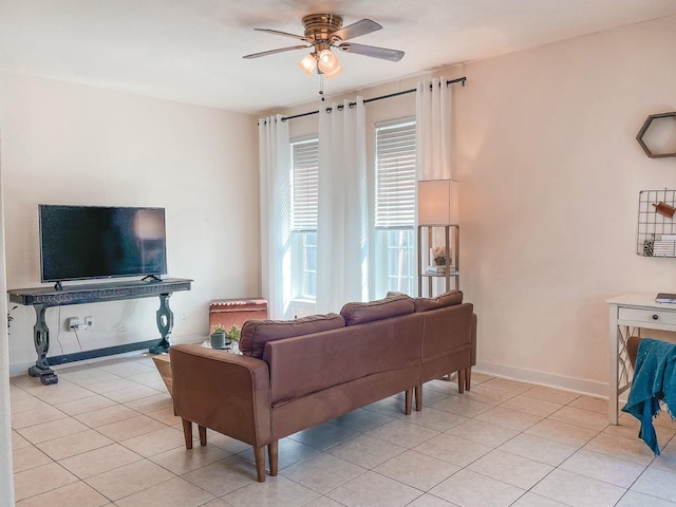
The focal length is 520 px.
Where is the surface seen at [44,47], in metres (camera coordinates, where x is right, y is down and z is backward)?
(-2.30, -1.62, -4.12)

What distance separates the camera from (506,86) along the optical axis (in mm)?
4480

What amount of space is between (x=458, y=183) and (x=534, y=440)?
2322mm

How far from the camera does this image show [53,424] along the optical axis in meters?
3.65

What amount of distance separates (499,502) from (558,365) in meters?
2.06

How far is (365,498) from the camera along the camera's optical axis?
2578mm

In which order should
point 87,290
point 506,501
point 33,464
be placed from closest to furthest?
point 506,501 < point 33,464 < point 87,290

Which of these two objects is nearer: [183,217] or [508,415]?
[508,415]

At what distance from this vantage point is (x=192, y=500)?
258cm

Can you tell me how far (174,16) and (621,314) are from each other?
3.58 metres

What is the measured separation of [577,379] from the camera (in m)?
4.17

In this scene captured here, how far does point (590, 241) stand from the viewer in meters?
4.07

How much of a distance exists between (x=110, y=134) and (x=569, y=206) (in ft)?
14.7

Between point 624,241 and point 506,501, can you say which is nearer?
point 506,501

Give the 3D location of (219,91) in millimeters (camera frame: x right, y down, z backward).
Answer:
(-1264, -1725, -5582)

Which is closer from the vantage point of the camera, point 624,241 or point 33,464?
point 33,464

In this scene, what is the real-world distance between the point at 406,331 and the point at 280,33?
207 cm

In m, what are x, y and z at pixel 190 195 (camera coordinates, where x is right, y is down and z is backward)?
(-1.74, -0.68, -6.18)

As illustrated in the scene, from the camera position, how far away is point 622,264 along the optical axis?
392 centimetres

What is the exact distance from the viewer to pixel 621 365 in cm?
382

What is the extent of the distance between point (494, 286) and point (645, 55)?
2.09m

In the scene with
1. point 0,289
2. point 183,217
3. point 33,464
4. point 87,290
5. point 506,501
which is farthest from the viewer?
point 183,217

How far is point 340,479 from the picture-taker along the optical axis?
9.13ft
